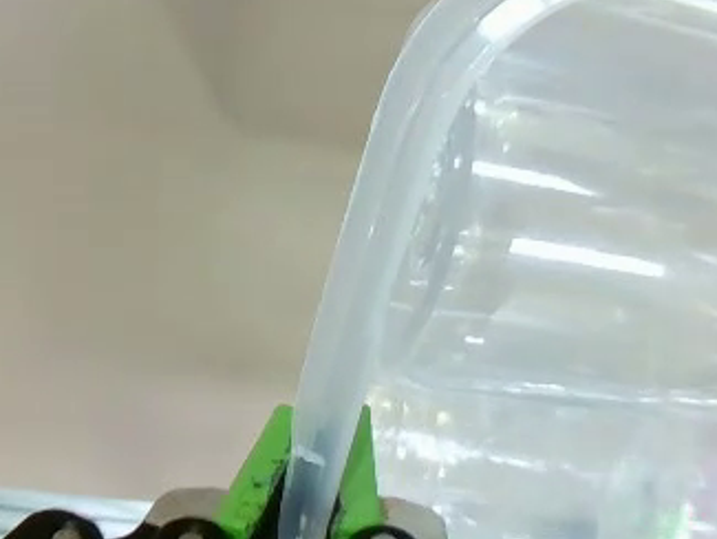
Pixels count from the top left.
[INFO] the spot at pixel column 148, row 487 depth estimate: 38.7 centimeters
[INFO] farther object (the spot at pixel column 252, row 356 | the spot at pixel column 157, row 74): the spot at pixel column 252, row 356
[INFO] the spot at pixel column 100, row 241 distance from lens: 31.5 centimeters
[INFO] measured distance the spot at pixel column 43, row 124 to the spot at pixel column 157, row 74: 4.9 centimeters
[INFO] measured depth of the spot at pixel column 184, row 171: 30.8 centimeters
[INFO] the spot at pixel column 43, row 124 camera depth: 28.5 centimeters
[INFO] depth at the spot at pixel column 323, row 168: 32.1 centimeters
[INFO] the spot at pixel column 100, row 241–the spot at pixel column 148, row 487 distance: 14.3 centimeters
